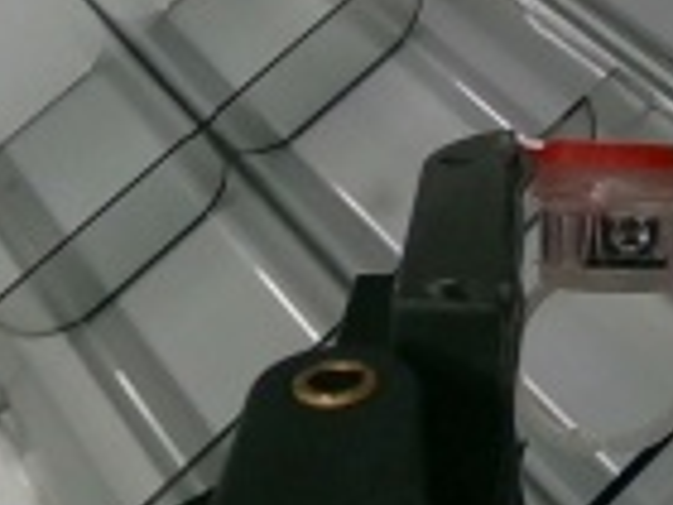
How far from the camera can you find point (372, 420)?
2.69 inches

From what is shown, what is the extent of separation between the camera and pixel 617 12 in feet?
0.769

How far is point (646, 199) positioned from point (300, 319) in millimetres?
140

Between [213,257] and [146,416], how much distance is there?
1.46 inches

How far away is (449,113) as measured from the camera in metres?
0.239

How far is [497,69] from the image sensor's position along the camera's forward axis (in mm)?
237

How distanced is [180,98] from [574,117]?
0.343 ft

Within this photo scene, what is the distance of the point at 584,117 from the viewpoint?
0.208 metres

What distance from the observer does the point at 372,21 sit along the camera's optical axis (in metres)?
0.255

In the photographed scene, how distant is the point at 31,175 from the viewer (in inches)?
10.91

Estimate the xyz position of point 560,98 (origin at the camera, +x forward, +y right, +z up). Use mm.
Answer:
(228, 50, 34)

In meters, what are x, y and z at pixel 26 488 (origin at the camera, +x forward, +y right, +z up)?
(0.244, -0.065, -0.050)

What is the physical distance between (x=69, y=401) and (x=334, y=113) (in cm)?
8.7

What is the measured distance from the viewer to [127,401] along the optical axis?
0.793ft

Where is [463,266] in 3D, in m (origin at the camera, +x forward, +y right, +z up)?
(0.079, 0.010, -0.001)

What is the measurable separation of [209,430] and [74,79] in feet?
0.344

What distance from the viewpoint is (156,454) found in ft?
0.768
